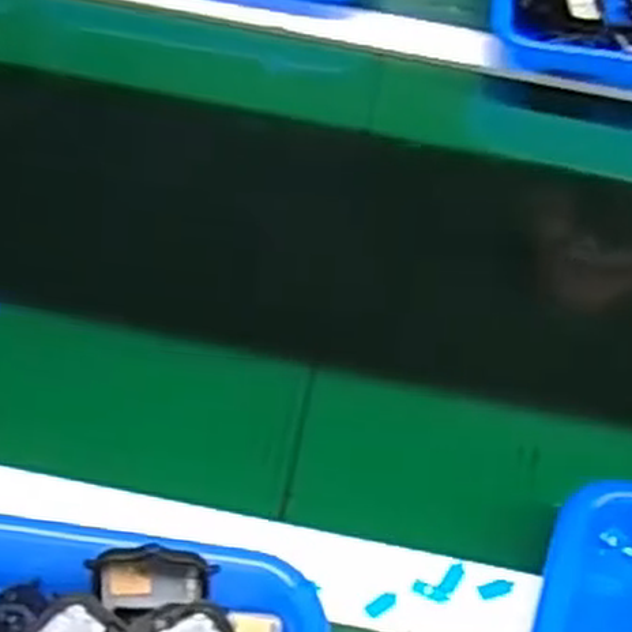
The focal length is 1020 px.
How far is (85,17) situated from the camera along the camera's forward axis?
2.391 ft

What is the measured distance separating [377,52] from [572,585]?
0.438 metres

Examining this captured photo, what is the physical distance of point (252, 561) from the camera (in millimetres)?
373

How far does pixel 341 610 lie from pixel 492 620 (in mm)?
61

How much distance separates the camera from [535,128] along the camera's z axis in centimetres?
68.3

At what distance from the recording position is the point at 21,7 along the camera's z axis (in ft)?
2.389

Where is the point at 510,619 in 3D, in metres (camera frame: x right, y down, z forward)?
(0.078, 0.122, 0.401)

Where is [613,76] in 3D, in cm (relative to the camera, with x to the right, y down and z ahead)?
(19.5, -15.5, 69.7)

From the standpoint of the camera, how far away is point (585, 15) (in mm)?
708

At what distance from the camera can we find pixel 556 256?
3.589 ft

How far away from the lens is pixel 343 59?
712 millimetres

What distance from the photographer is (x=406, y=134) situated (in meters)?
0.661

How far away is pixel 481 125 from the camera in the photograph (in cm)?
67.6

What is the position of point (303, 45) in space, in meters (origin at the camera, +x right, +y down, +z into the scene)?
(-0.010, -0.184, 0.728)
